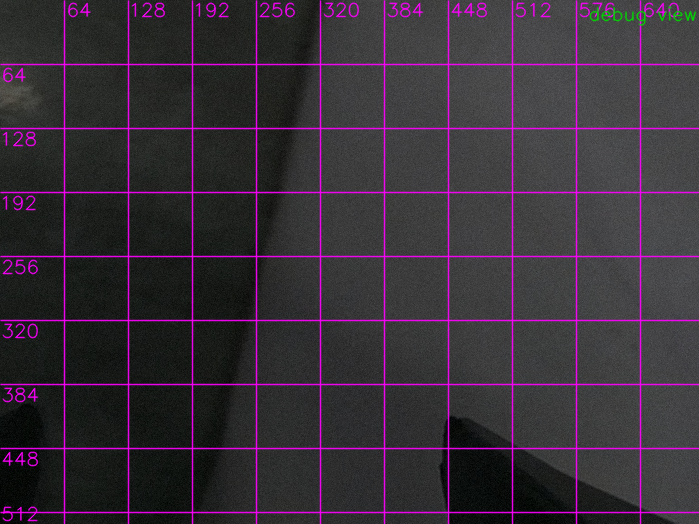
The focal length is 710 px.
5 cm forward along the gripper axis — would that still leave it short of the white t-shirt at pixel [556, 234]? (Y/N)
Y.
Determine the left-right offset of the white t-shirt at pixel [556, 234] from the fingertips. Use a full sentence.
The off-center distance of the white t-shirt at pixel [556, 234] from the gripper centerline is 8.5 cm right.
